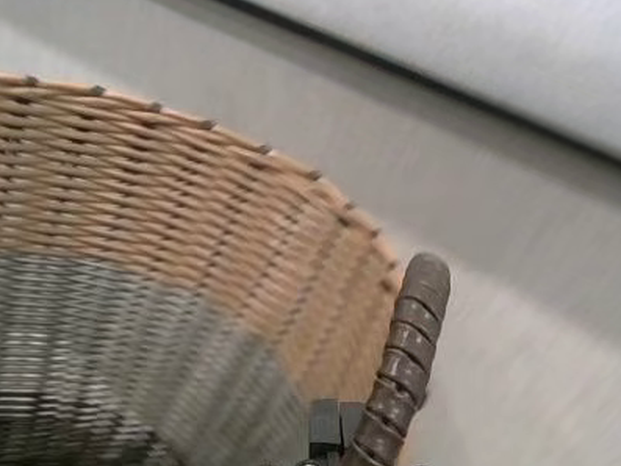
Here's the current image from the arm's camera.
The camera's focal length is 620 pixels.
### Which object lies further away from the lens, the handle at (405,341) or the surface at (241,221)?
The surface at (241,221)

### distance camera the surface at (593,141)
41.7 centimetres

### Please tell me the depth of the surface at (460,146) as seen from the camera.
48.1 centimetres

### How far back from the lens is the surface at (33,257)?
41.2 centimetres

